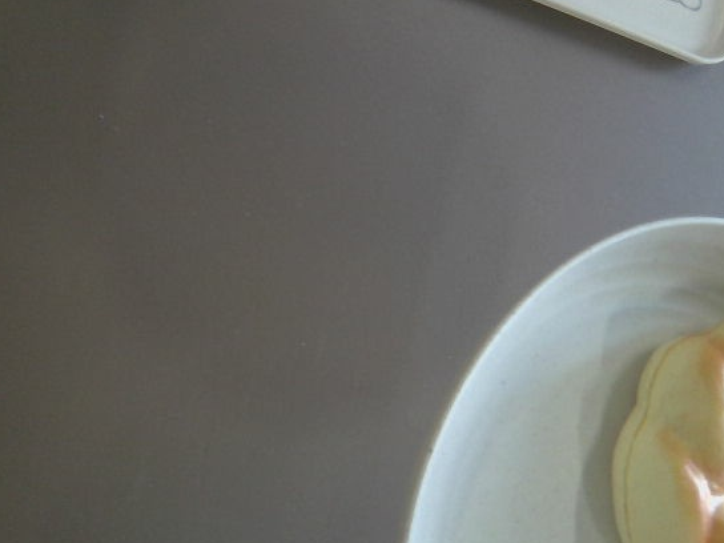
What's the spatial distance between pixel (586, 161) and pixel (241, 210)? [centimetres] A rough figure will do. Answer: 22 centimetres
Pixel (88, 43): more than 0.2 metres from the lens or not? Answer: yes
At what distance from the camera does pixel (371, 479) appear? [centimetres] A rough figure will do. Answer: 35 centimetres
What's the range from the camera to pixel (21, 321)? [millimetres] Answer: 277 millimetres
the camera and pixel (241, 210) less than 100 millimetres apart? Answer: no
